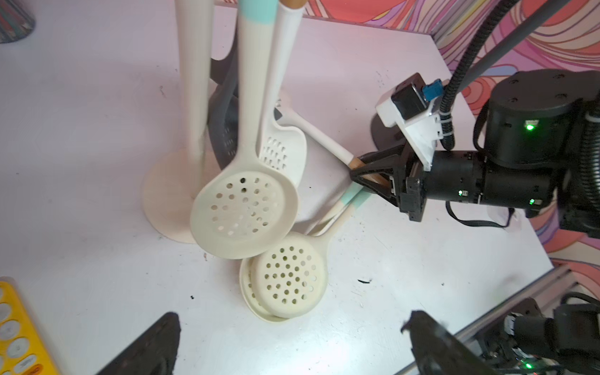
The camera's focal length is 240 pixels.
Input: Okay, the spot at pixel (x=507, y=362) versus the spot at pixel (x=552, y=223): which one's closer to the camera? Format: JSON
Output: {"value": "spot at pixel (x=507, y=362)"}
Input: What's the distance to the spot at pixel (x=187, y=122) from the camera position (mm)? Format: JSON
Output: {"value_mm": 196}
Input: Could you estimate how far the spot at pixel (x=565, y=373) is from the camera (mm)? Format: JSON
Output: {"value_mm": 456}
Input: Between the spot at pixel (x=359, y=43) and the spot at pixel (x=350, y=343), which is nearer the lens? Format: JSON
Output: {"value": "spot at pixel (x=350, y=343)"}
Input: Along the viewing direction, how far away is the spot at pixel (x=226, y=348) (mm)? Format: JSON
Output: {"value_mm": 297}
Input: How much is the distance from the spot at pixel (x=350, y=343) to the spot at pixel (x=187, y=122) (mm)? Format: JSON
Output: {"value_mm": 355}
